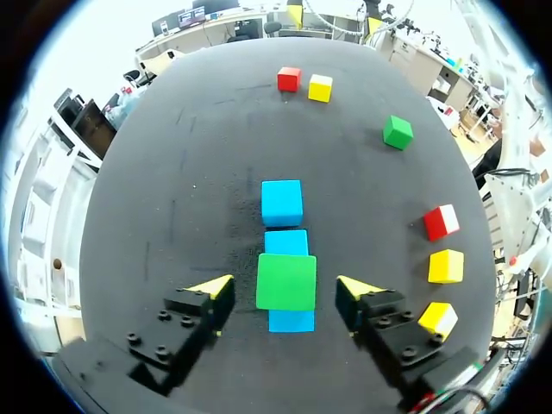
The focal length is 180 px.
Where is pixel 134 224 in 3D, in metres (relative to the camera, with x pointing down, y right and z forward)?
(0.016, -0.177, 0.159)

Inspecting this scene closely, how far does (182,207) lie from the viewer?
0.549 ft

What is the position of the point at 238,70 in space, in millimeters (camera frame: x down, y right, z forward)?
(-283, -92, 276)

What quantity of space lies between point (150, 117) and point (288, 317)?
370mm

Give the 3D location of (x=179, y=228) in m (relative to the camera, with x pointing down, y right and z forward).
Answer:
(0.017, -0.104, 0.159)

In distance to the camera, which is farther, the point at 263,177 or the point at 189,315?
the point at 263,177

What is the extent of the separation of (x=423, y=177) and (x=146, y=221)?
1.119 feet

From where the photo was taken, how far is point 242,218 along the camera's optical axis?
0.535 ft

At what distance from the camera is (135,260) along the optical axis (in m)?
0.145

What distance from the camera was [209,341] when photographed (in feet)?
0.205

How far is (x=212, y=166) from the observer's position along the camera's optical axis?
7.28 inches

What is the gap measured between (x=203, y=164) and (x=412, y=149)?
0.905 ft

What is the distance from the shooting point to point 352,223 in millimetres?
161

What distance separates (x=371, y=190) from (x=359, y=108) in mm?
145

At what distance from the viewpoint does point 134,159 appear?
0.196 m

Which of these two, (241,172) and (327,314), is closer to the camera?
(327,314)

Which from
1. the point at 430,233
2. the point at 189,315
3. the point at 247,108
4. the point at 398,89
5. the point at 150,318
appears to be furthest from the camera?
the point at 398,89

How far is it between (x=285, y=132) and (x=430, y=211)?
0.191 meters

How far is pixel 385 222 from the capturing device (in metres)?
0.161

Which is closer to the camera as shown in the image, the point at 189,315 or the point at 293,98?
the point at 189,315

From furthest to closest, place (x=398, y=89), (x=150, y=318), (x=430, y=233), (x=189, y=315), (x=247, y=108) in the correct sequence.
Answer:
(x=398, y=89) > (x=247, y=108) > (x=430, y=233) > (x=150, y=318) > (x=189, y=315)

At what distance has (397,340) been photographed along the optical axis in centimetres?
4.2

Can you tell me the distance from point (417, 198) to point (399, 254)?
0.244 feet
